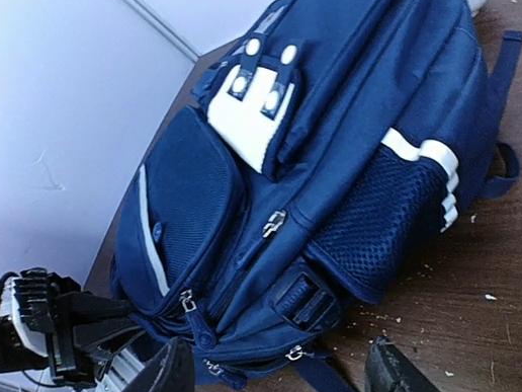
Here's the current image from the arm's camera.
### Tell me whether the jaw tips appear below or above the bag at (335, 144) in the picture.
Below

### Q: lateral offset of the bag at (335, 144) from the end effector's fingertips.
Right 1.3 inches

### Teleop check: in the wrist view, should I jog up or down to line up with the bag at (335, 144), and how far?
Up 0.9 inches

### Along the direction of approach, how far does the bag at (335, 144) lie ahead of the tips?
Roughly 4.8 inches

